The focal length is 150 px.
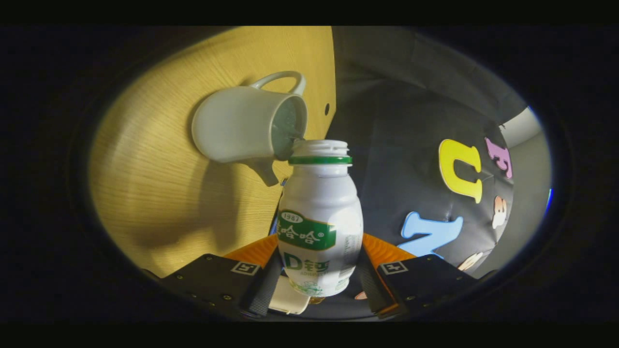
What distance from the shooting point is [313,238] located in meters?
0.082

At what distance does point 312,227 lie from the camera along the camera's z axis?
0.081 m

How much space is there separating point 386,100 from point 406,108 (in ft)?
0.344

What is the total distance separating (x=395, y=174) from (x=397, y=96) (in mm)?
415

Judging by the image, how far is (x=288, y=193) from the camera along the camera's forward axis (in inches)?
3.55

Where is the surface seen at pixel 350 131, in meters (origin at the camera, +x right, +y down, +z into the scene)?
(0.175, -0.265, 0.576)

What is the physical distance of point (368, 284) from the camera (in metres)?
0.072

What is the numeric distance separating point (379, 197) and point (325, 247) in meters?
0.471

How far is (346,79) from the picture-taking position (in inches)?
18.08

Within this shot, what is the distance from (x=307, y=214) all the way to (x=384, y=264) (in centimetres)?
6.4

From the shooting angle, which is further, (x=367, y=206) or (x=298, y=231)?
(x=367, y=206)

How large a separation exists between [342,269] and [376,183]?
46.4cm

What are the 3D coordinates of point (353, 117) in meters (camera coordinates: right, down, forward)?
(0.188, -0.336, 0.546)

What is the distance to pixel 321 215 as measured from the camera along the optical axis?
80mm

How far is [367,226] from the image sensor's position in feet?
1.572

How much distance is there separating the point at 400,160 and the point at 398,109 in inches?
10.65

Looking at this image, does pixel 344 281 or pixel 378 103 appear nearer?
pixel 344 281

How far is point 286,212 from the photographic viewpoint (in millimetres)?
87

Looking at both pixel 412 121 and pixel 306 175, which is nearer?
pixel 306 175

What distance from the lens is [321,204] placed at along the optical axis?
8.1 centimetres

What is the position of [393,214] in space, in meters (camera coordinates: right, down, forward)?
(0.313, 0.121, 0.467)
